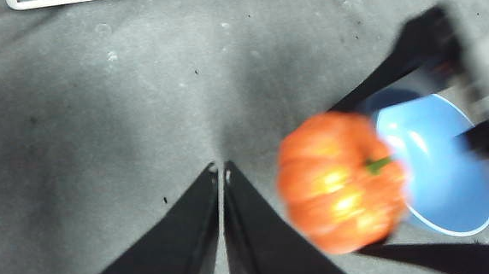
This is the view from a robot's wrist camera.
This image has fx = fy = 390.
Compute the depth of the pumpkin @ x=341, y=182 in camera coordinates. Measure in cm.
20.2cm
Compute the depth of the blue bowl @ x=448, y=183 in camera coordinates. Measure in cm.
39.4cm
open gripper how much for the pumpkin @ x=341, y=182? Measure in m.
0.067m
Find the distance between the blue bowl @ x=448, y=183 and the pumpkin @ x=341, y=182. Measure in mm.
260mm
